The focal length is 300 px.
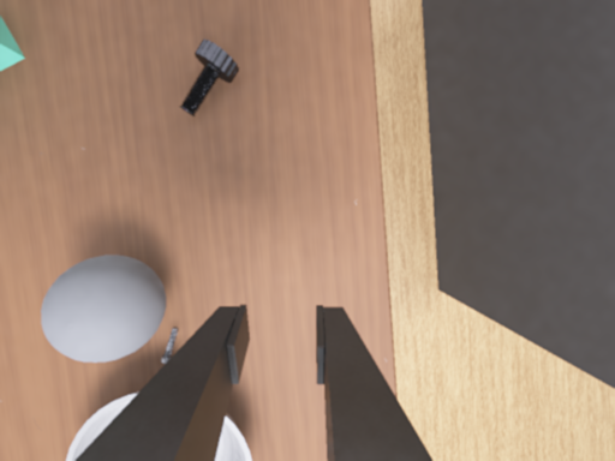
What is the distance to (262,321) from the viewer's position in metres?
0.198

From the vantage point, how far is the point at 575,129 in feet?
1.383

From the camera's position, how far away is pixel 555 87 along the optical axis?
0.448 metres

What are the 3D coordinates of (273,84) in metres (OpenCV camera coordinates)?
(-0.022, -0.092, 0.188)

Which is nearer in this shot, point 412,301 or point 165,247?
point 165,247

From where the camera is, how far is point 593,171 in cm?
40.2

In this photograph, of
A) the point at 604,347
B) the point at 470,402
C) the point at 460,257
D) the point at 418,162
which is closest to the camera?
the point at 604,347

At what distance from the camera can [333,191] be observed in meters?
0.194

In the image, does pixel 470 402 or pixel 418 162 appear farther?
pixel 470 402

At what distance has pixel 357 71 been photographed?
19.0 centimetres

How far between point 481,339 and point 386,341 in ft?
2.934

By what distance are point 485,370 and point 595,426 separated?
41.0cm

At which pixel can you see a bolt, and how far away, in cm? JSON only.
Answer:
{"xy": [169, 345], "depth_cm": 19.2}

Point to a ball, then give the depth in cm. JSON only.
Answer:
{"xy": [103, 309], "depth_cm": 14.1}

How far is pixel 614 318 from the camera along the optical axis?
392 mm

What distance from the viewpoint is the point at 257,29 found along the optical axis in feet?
0.609

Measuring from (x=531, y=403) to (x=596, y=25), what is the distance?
103.0 centimetres

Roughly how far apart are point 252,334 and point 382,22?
3.115 ft

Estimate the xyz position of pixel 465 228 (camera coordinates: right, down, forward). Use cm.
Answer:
(38.1, -0.4, 72.2)
